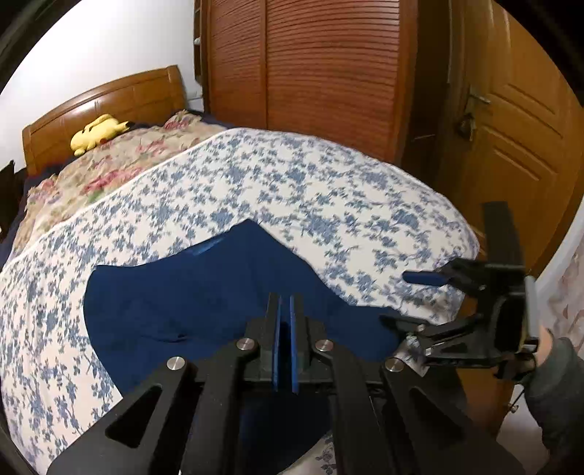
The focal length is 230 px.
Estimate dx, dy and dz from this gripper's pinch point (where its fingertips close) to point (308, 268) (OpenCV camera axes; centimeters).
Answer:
(3.4, -0.3, 19.7)

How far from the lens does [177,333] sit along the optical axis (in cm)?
25.3

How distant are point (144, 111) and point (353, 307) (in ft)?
6.122

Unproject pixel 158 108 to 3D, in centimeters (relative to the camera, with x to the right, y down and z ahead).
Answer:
(-98.5, -107.5, 129.9)

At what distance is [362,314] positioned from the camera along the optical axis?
0.261 metres

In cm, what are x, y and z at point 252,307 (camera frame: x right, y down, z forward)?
(-4.4, 7.9, 28.6)

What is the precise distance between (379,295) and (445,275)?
131 mm

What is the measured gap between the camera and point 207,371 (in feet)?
0.221

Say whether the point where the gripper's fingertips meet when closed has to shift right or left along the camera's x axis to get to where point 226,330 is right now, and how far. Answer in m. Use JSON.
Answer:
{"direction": "left", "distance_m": 0.073}

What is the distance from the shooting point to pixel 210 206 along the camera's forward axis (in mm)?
493

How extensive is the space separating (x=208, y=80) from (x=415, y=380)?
1.762 m

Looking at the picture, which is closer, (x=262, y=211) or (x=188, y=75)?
(x=262, y=211)

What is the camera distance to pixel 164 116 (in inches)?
53.57

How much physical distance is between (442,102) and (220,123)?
116.2 centimetres

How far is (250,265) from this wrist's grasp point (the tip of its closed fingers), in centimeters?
21.9

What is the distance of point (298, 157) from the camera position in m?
0.620

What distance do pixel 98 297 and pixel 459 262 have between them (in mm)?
500

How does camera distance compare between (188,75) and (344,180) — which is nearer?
(344,180)

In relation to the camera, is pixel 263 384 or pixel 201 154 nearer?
pixel 263 384

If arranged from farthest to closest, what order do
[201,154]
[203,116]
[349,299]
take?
[203,116] → [201,154] → [349,299]

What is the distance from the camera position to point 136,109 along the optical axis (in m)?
1.175

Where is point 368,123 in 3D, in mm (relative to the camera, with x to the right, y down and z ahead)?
(279, -417, 645)

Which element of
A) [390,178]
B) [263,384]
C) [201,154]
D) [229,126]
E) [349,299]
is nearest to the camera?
[263,384]

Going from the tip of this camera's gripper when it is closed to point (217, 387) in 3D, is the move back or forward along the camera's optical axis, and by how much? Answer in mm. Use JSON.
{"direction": "back", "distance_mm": 72}

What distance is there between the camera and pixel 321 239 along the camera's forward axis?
15.91 inches

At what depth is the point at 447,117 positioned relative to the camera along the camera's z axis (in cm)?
70.7

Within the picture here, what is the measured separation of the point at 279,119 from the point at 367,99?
46.6 cm
